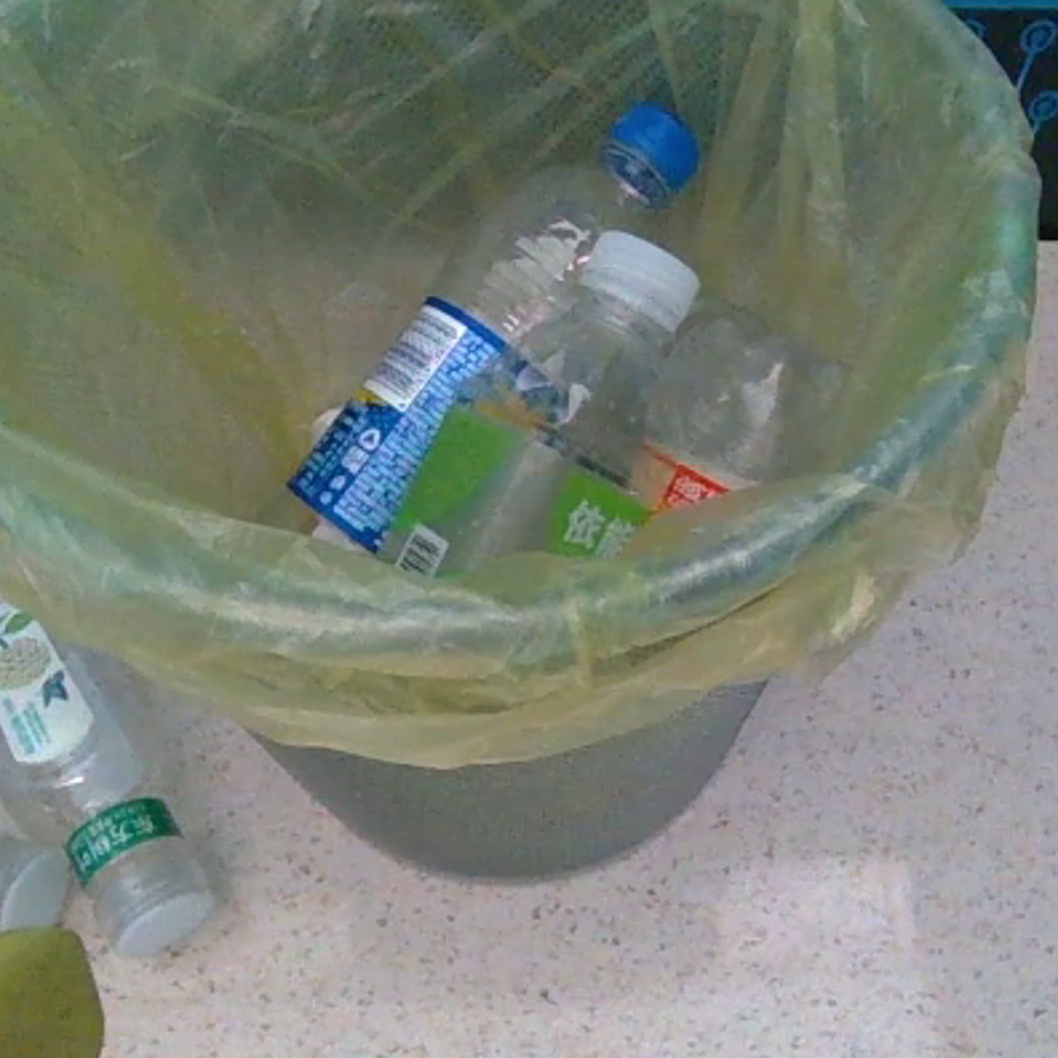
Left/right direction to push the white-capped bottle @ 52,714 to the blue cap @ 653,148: right.
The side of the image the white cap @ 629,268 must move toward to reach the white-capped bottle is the left.
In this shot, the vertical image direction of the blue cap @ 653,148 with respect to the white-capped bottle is up.
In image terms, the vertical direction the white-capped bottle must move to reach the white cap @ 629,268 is up.
